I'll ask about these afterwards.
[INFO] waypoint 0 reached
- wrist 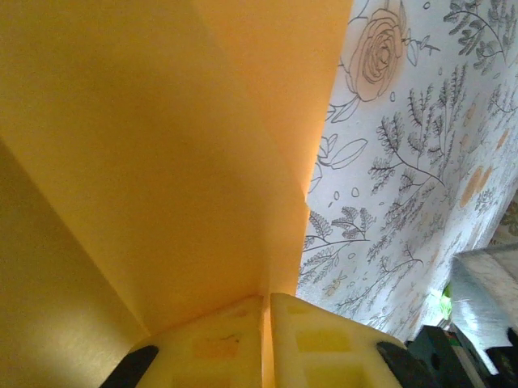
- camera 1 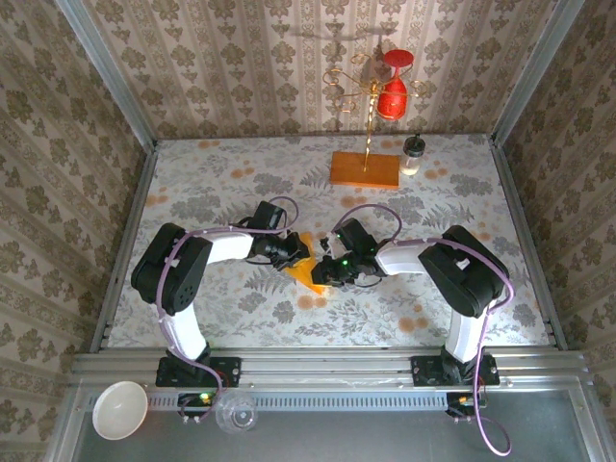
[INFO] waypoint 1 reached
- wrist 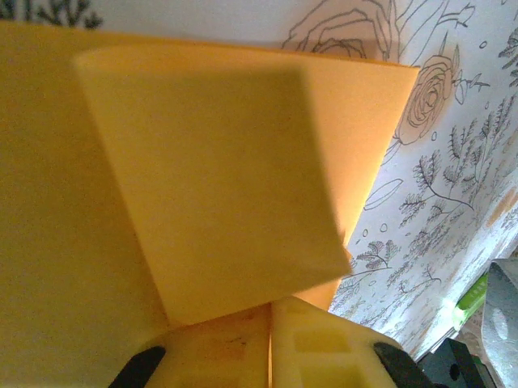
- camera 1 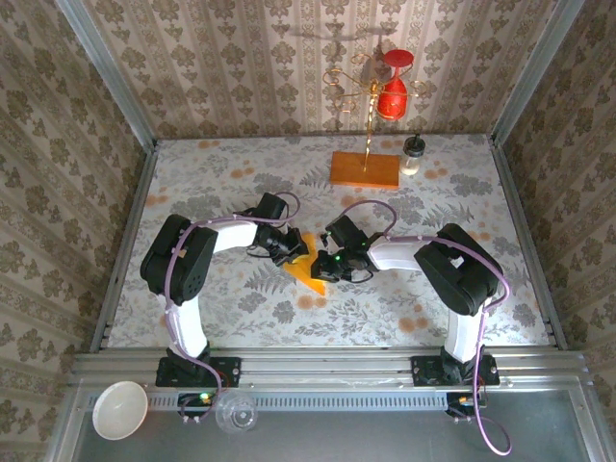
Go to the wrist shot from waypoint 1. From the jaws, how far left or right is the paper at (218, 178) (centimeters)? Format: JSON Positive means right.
{"right_cm": -1.0}
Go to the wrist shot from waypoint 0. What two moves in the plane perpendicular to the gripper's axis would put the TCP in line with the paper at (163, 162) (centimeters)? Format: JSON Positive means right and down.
{"right_cm": -2.1, "down_cm": -5.0}
